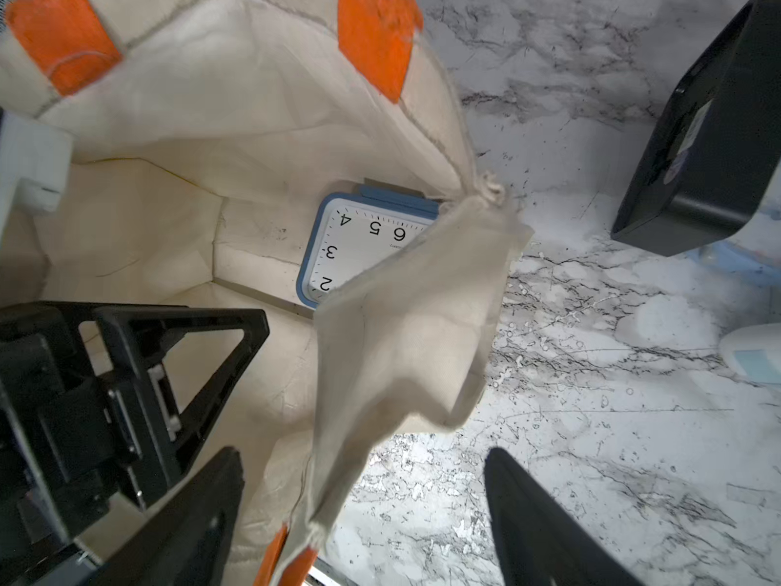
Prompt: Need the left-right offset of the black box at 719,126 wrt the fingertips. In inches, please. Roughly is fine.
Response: right by 9 inches

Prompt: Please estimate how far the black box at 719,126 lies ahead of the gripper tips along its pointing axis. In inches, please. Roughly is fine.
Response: about 6 inches

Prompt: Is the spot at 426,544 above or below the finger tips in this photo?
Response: below

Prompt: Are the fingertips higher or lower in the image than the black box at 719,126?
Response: lower

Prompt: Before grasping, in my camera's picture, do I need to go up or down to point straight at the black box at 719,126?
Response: up

